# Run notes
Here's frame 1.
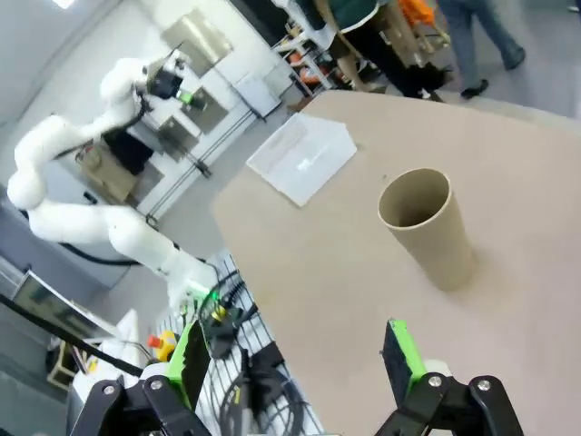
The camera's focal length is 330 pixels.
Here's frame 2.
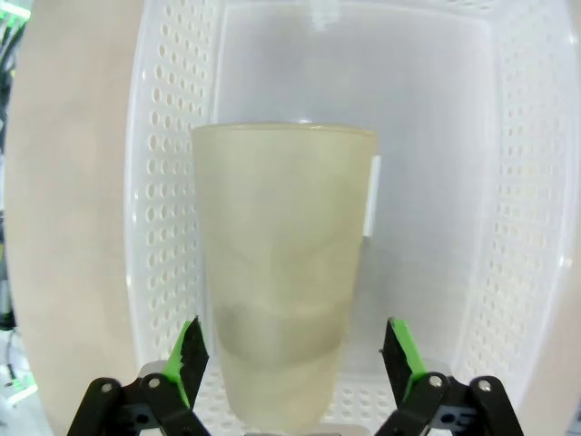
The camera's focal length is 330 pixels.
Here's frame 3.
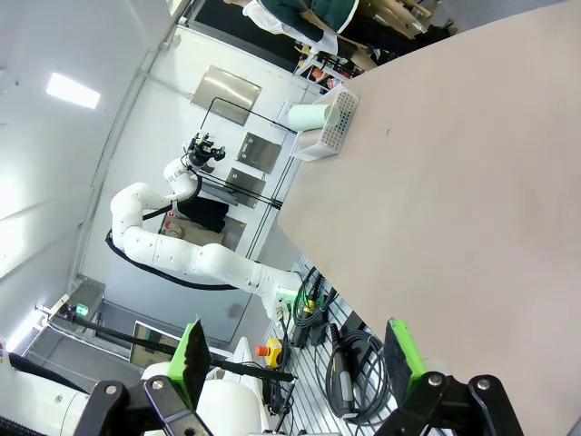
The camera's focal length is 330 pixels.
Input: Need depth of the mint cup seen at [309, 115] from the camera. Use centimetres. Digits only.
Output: 97
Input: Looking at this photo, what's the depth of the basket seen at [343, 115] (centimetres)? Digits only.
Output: 92
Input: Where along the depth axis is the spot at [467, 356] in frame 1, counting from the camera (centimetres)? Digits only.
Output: 34
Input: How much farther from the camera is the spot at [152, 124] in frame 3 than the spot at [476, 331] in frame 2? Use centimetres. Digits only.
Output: 366
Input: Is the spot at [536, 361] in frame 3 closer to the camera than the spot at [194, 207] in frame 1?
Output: yes
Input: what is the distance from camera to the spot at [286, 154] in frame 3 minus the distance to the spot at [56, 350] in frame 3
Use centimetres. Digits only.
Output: 157
